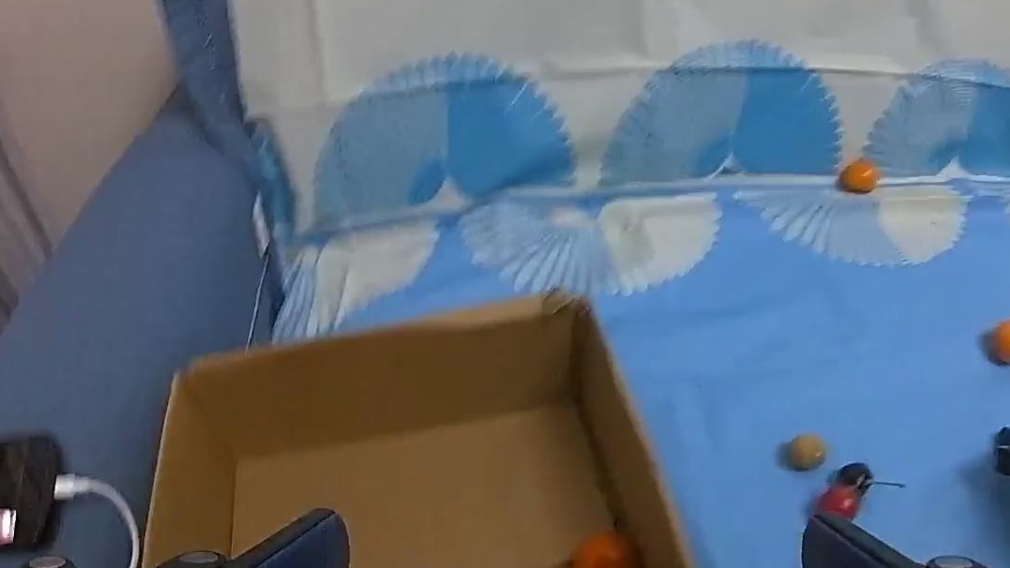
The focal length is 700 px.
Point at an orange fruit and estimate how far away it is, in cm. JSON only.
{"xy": [606, 562], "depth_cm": 36.7}
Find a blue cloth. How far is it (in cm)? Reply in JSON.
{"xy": [153, 278], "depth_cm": 44.4}
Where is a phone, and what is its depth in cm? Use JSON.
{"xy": [7, 485], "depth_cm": 25.5}
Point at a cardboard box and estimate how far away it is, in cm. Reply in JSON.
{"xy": [470, 443], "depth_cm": 45.7}
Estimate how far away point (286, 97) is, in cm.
59.5
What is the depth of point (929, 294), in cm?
58.1
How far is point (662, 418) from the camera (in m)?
0.502
